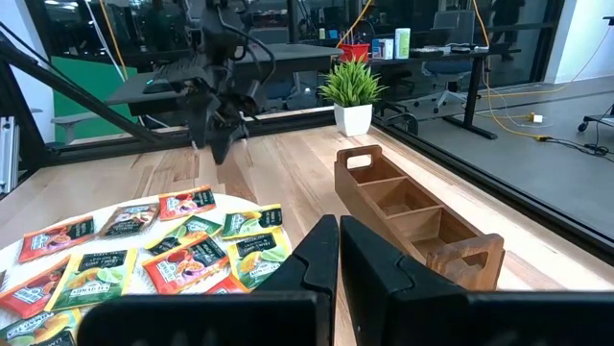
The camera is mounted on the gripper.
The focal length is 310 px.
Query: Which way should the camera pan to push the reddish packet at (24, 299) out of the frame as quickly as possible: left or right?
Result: Right.
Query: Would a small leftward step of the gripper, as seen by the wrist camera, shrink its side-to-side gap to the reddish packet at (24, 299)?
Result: Yes.
